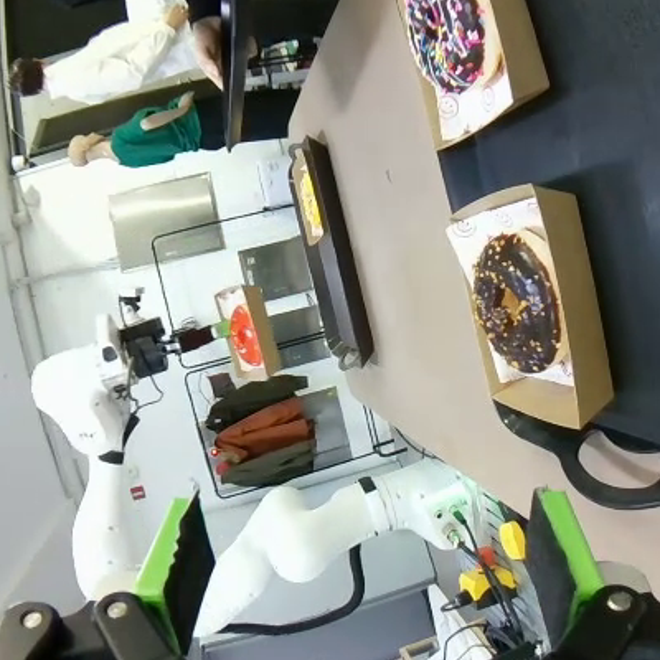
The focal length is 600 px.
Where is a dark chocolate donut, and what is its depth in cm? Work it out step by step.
Pixel: (515, 297)
Edge pixels: (487, 244), (548, 367)
Size in the image = √((548 - 487)² + (367 - 244)²) = 137 px
Real size ≈ 9.1 cm
Depth = focal length · real size / size in the image = 600 · 9.1 / 137 = 39.9 cm
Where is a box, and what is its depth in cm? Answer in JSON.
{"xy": [512, 78], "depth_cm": 30.8}
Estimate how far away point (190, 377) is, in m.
4.220
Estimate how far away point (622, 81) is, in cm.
26.4
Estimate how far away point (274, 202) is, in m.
4.256
